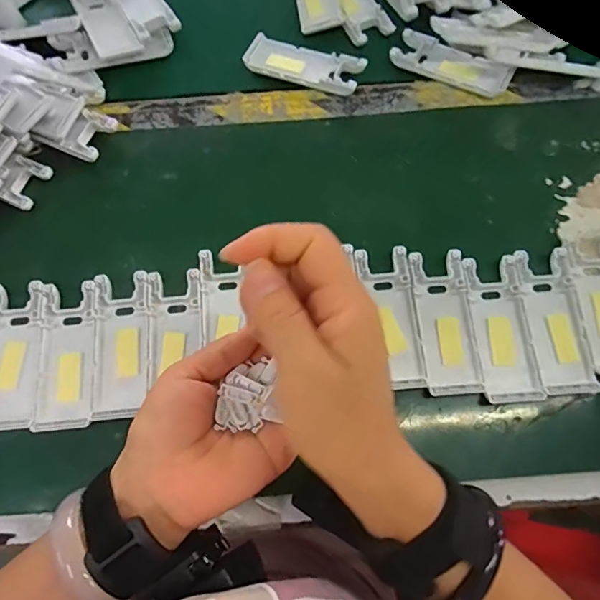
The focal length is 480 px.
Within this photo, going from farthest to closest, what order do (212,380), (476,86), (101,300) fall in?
(476,86) > (101,300) > (212,380)

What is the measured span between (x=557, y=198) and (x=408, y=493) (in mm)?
288

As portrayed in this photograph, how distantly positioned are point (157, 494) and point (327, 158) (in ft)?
0.937

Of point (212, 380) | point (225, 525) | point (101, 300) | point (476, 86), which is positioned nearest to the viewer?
point (212, 380)

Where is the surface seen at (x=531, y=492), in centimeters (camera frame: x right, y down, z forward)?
(15.4, 12.8, 31.7)

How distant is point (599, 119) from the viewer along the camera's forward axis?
1.341ft

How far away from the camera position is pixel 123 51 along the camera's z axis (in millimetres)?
422

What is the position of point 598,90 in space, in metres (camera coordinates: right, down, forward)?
(0.263, -0.185, 0.419)

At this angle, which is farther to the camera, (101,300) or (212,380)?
(101,300)

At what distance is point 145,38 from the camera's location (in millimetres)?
424

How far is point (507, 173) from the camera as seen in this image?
38.7cm

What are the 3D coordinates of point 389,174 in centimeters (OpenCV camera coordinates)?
(7.4, -10.4, 39.4)

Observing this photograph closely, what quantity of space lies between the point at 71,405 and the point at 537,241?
1.204 feet

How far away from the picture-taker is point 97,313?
35.2 cm

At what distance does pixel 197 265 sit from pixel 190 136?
0.125 m

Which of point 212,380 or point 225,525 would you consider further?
point 225,525

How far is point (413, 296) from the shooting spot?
350 mm

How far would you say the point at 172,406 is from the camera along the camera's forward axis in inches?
9.90

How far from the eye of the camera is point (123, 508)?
23.8 cm

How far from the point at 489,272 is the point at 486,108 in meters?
0.153

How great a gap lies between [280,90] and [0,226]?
263 millimetres

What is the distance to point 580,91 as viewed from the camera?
422 mm

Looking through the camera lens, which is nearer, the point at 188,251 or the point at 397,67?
the point at 188,251
